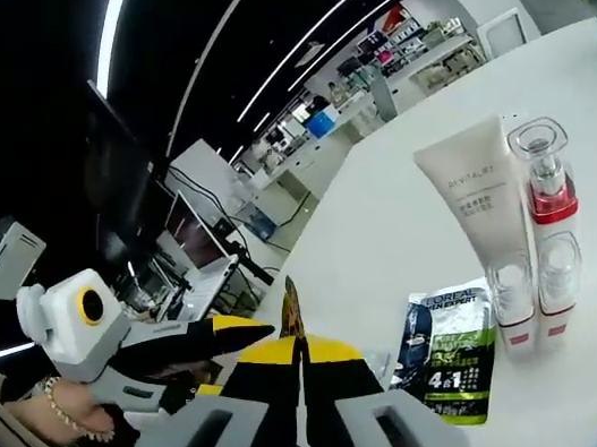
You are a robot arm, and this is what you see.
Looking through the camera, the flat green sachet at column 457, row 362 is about 0.5 feet away.
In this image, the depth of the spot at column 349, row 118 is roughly 7.6 feet.
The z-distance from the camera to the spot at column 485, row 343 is 0.5 feet.
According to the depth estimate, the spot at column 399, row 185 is 1.7 feet from the camera.
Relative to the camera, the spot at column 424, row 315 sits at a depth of 0.8 feet.
